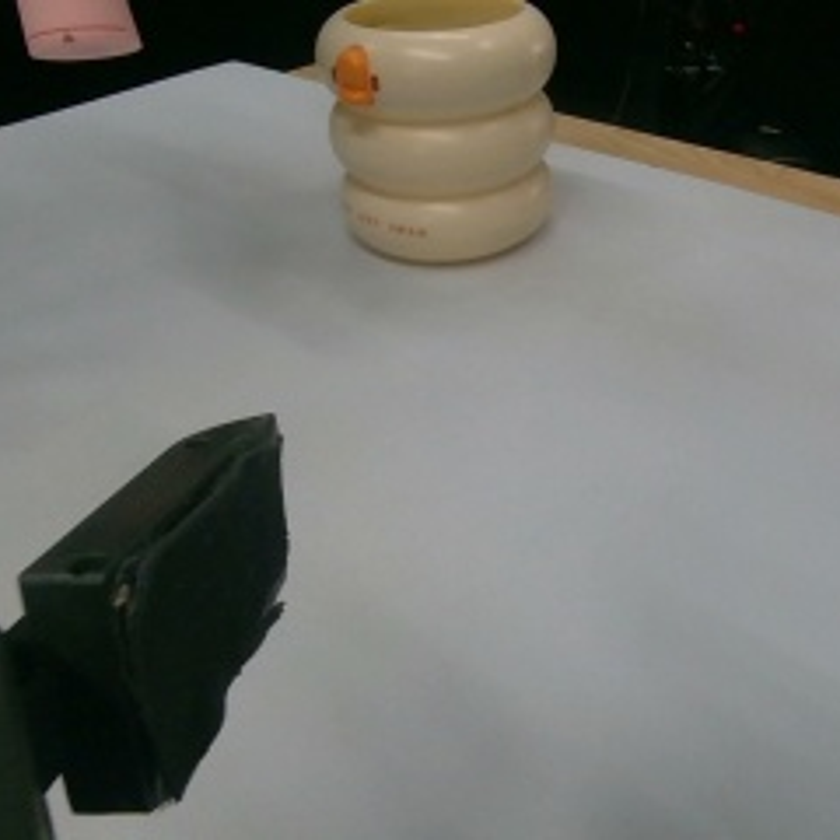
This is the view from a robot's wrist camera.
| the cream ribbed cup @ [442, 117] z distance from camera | 305 millimeters |
